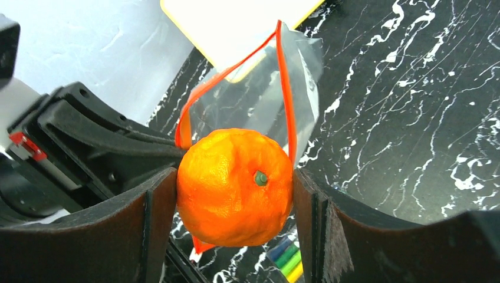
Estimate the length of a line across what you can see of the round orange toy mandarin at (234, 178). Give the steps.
Physical span ~ 6.3 cm
Edges: (234, 128), (234, 246)
Span in the image = 246 - 128 = 118 px
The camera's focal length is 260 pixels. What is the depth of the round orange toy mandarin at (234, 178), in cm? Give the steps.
Distance from the camera = focal length * physical span / span in the image = 260 * 6.3 / 118 = 13.9 cm
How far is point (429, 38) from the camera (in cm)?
36.2
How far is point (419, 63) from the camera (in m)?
0.36
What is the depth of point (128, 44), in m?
0.53
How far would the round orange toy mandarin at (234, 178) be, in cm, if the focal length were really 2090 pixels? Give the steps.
Distance from the camera = focal length * physical span / span in the image = 2090 * 6.3 / 118 = 111.6 cm
